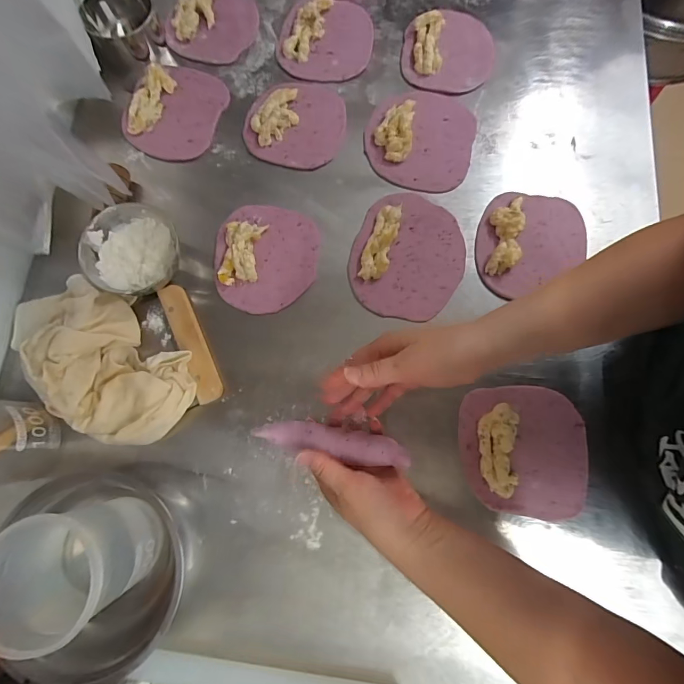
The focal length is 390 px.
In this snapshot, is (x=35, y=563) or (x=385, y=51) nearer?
(x=35, y=563)

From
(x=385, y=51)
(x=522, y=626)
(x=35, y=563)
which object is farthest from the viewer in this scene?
(x=385, y=51)

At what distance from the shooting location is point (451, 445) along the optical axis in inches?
17.63

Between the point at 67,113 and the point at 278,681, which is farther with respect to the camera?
the point at 67,113

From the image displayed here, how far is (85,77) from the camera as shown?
44.7 centimetres

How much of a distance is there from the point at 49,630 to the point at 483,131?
710 mm

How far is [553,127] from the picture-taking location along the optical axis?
0.529 m

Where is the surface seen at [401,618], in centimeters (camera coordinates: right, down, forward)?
(6.3, 29.3, 41.0)

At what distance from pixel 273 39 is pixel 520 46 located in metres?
0.357

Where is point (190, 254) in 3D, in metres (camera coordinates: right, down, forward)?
(-0.214, -0.124, 0.547)

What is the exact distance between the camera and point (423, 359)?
30.4 centimetres

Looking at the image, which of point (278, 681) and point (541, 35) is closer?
point (278, 681)

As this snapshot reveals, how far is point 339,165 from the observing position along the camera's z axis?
51.6 cm

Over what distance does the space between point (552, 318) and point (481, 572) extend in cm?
20.4

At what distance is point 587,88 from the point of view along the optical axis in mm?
542

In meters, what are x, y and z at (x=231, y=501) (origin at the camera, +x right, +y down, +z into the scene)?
(-0.124, 0.179, 0.435)

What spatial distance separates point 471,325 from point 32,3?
493 mm

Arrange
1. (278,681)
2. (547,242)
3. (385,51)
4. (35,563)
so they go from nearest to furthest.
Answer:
(35,563) < (278,681) < (547,242) < (385,51)

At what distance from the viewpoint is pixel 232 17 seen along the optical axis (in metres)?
0.554

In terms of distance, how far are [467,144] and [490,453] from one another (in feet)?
1.328

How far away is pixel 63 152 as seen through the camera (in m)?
0.397

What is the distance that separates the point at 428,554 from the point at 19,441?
412 millimetres

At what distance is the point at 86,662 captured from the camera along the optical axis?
1.192 ft
